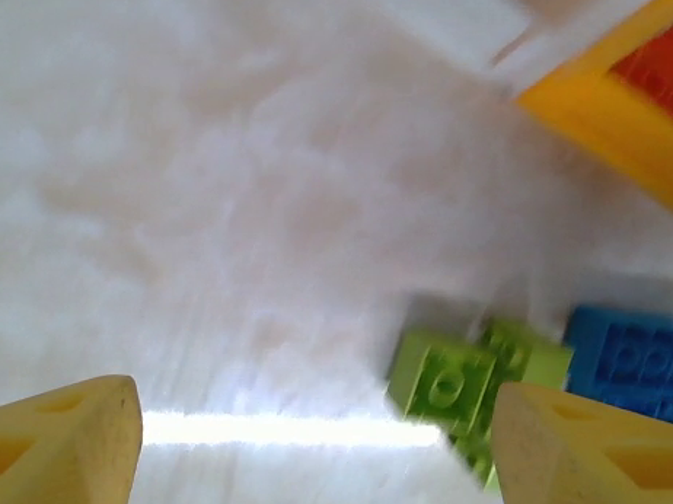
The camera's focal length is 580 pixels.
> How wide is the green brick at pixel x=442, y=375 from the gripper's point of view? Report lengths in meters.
0.037 meters
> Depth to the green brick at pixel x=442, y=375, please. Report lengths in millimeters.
224 millimeters
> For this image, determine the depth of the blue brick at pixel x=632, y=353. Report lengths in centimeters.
24.7 centimeters
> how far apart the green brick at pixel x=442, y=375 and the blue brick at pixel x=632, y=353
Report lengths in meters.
0.091 meters
